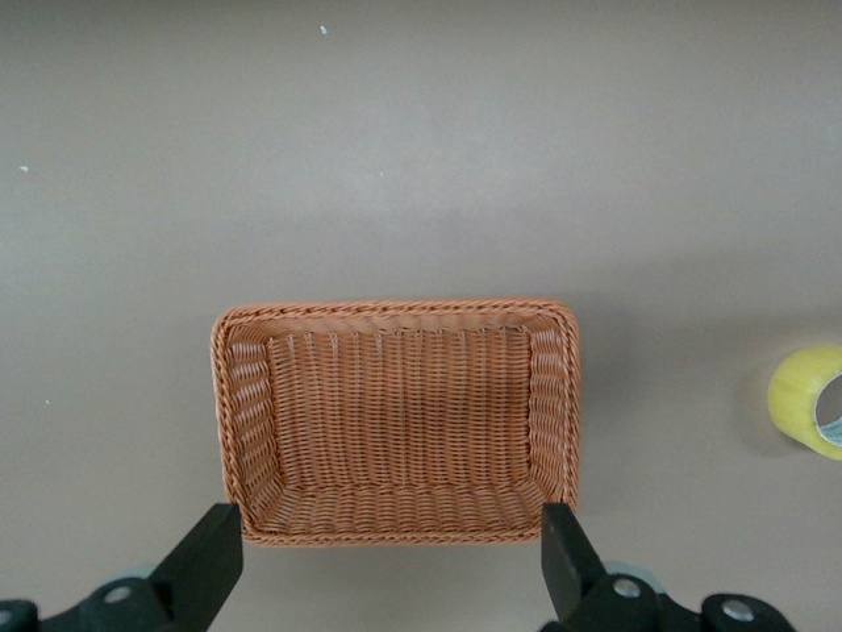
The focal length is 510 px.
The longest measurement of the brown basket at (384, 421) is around 13 inches.
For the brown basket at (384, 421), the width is 9 inches.
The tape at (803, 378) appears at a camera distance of 20 inches.
